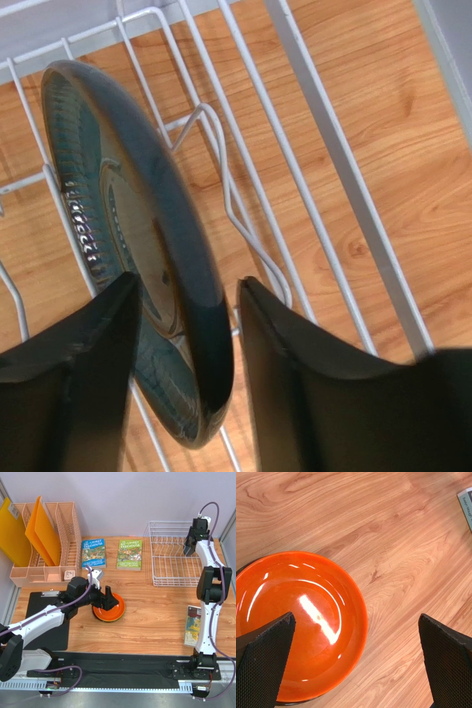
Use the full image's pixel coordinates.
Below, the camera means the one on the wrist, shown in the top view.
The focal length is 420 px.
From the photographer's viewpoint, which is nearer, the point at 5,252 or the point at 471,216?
the point at 5,252

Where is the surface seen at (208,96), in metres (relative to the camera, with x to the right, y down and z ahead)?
(-0.015, -0.075, 0.227)

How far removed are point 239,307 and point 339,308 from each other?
4.87 inches

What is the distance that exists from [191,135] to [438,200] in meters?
0.143

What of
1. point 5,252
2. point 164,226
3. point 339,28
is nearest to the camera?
point 164,226

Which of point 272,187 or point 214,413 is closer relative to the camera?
point 214,413

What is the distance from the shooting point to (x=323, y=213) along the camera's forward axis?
0.238 metres

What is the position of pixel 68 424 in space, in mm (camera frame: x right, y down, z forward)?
(-26, 29, 62)

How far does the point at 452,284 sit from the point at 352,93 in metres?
0.121

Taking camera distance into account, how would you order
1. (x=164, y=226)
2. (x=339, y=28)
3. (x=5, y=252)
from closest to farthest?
(x=164, y=226), (x=5, y=252), (x=339, y=28)

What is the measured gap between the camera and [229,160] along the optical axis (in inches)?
9.01

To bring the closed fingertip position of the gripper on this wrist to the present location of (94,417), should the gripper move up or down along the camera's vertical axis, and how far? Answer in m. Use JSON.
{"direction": "down", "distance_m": 0.018}

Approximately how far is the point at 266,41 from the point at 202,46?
40 mm

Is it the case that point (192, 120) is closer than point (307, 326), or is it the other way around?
point (307, 326)

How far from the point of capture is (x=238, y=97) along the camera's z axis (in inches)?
9.07

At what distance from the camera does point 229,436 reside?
0.740 ft

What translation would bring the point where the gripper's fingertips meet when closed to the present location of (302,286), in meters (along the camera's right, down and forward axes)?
(0.053, 0.011, 0.084)

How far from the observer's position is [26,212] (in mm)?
210

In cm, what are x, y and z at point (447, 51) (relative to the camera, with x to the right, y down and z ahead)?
(13.4, -11.8, 28.6)

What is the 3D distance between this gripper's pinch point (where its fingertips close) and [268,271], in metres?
0.089

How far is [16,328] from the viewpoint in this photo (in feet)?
0.681

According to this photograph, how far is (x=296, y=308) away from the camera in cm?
23.3

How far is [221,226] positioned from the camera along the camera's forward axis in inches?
8.95

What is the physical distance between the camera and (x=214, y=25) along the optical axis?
22.8cm

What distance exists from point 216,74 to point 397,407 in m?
0.216

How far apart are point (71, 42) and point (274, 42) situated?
0.110 meters

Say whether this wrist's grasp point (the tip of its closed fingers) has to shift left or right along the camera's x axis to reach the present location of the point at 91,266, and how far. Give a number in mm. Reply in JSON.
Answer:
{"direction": "left", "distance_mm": 55}
